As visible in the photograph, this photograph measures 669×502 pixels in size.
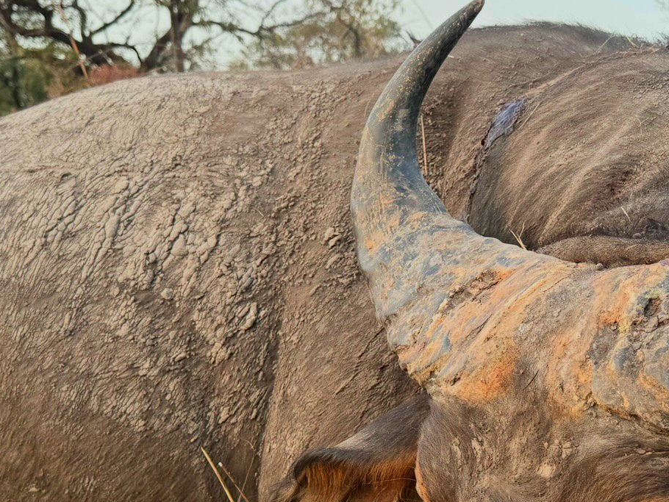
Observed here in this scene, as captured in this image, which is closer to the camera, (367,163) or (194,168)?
(367,163)

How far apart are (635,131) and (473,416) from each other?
1.26m

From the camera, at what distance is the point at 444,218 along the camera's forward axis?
2459mm

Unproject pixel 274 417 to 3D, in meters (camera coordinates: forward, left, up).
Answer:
(3.43, 0.19, -0.54)

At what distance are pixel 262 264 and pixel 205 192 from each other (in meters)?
0.38

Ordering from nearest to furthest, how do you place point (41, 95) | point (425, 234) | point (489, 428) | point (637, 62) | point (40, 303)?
point (489, 428) < point (425, 234) < point (637, 62) < point (40, 303) < point (41, 95)

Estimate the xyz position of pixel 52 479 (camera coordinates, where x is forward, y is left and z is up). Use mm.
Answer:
(3726, 976, -802)

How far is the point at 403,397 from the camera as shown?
312cm

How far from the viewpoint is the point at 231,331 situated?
140 inches

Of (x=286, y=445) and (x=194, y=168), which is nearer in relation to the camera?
(x=286, y=445)

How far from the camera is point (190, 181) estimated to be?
3.88 meters

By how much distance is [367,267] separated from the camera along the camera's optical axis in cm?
248

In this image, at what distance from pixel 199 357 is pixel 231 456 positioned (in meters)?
0.35

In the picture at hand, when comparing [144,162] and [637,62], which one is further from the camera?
[144,162]

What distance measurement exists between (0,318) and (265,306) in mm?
1042

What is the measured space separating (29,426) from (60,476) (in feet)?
0.71

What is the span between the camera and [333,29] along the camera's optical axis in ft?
77.3

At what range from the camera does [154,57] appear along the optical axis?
3153 centimetres

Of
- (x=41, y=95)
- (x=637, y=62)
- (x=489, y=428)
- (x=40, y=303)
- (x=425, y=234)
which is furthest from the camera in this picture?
(x=41, y=95)

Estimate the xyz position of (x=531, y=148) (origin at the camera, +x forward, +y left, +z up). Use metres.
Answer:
(3.14, -0.59, 0.31)

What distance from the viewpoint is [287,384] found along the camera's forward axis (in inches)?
134

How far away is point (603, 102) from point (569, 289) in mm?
1297

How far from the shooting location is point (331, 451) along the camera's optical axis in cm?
246
